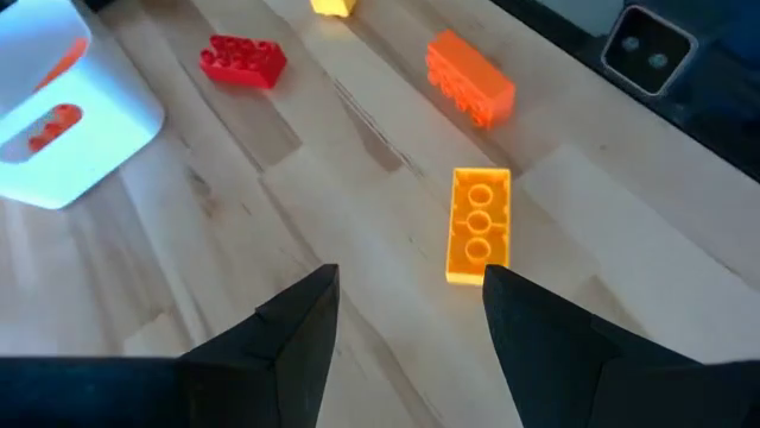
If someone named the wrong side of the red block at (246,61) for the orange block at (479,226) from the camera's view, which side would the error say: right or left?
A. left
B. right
A.
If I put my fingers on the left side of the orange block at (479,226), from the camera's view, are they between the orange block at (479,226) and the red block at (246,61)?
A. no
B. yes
B.
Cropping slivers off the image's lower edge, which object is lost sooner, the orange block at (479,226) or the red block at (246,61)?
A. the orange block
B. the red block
A.
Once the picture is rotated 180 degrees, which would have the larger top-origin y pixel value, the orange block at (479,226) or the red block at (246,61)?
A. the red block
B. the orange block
A.
